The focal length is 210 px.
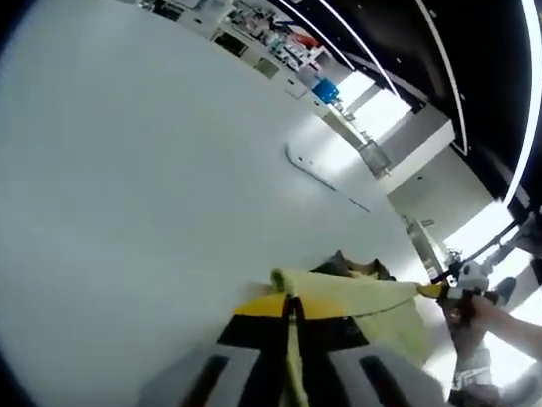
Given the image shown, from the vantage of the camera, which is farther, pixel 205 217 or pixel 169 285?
pixel 205 217

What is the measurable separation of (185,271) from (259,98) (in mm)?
454

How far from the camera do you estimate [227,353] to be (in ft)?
0.20

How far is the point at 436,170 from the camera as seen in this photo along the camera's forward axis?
3855 mm

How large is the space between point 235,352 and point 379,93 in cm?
688.7

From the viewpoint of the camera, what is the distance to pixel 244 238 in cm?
17.6

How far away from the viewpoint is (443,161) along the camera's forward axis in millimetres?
3746

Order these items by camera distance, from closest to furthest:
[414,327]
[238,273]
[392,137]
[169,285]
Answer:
[169,285]
[238,273]
[414,327]
[392,137]

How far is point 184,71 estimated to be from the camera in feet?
1.00

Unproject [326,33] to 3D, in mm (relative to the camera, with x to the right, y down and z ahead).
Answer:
(1544, -5288, 4735)

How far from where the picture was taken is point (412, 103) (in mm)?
4222

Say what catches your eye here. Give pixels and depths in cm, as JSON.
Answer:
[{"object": "yellow garment", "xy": [363, 302], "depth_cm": 19.5}, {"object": "white table", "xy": [143, 193], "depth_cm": 13.7}]

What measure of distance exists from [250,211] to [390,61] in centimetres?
546.3

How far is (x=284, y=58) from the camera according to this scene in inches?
191.72

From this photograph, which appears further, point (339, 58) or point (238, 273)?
point (339, 58)

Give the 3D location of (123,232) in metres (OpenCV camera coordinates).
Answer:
(-0.097, 0.018, 0.110)

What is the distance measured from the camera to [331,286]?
0.17 meters

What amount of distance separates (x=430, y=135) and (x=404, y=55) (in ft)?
5.77
